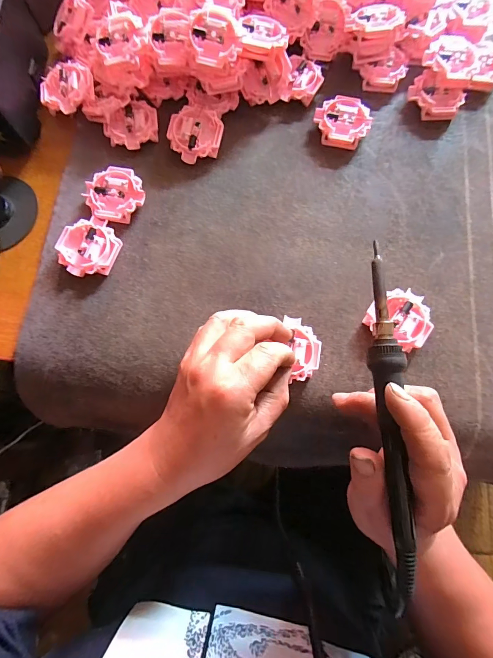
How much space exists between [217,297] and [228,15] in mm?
251

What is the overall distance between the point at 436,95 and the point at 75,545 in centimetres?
51.8

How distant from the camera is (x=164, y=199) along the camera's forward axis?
32.2cm

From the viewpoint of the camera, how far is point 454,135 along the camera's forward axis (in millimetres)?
339

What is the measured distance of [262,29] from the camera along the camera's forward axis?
31.0 cm

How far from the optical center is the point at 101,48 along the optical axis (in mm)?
304

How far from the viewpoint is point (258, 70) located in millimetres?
329

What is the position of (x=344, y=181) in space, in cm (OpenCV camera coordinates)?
(9.8, -14.6, 32.6)

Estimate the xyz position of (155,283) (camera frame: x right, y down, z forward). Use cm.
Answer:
(-8.4, -4.1, 30.2)

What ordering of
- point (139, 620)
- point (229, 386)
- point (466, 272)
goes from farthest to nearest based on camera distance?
point (466, 272)
point (139, 620)
point (229, 386)

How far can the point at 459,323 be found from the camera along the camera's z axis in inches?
11.56

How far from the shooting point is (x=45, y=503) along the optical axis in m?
0.25

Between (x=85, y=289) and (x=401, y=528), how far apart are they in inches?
11.82

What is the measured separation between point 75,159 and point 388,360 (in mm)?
350

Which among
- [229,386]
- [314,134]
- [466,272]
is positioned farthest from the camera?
[314,134]

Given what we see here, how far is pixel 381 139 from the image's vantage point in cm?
33.8

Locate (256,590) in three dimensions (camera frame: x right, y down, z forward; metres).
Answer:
(0.009, 0.243, 0.305)

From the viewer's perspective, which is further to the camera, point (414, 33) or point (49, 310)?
point (414, 33)

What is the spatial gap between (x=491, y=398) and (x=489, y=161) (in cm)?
23.7

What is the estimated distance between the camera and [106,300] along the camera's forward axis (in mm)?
297

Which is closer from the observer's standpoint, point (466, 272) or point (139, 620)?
point (139, 620)

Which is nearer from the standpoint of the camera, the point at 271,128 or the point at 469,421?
the point at 469,421

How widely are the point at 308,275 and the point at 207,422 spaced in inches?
6.47
